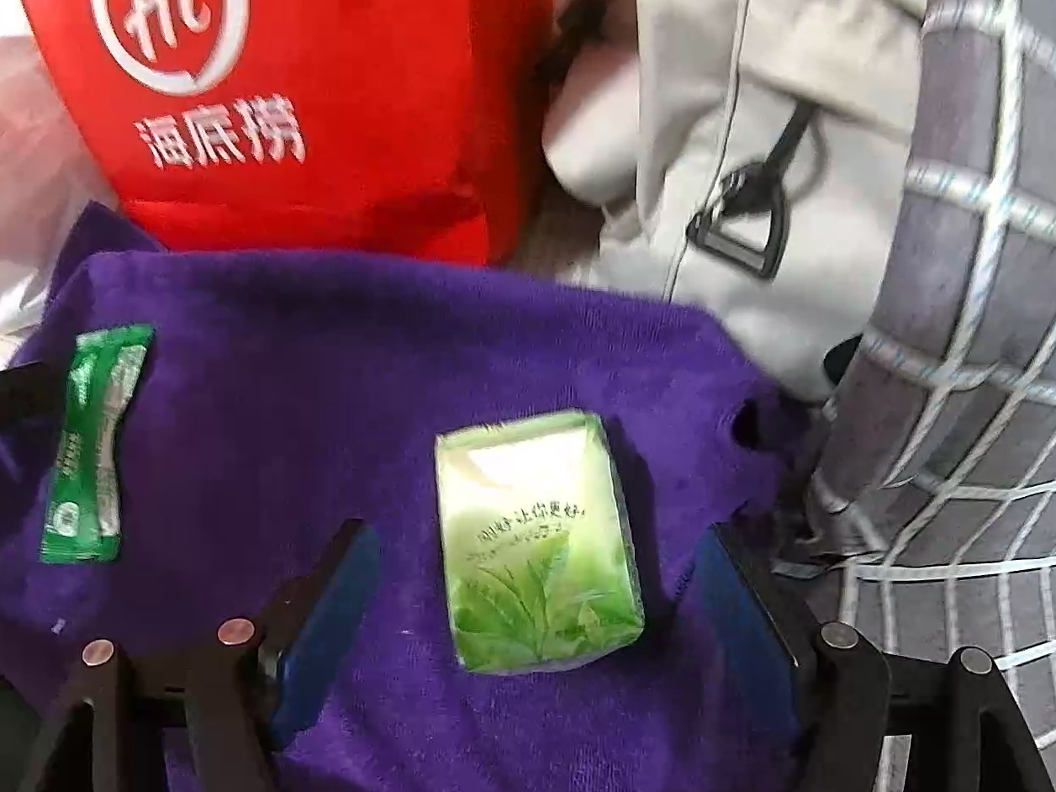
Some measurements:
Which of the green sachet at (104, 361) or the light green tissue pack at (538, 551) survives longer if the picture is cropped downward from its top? The light green tissue pack
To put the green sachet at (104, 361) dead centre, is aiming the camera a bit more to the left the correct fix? Yes
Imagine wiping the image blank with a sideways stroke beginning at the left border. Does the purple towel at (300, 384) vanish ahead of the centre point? Yes
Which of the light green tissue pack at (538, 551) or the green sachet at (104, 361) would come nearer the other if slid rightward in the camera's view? The green sachet
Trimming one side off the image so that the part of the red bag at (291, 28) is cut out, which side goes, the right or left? Left
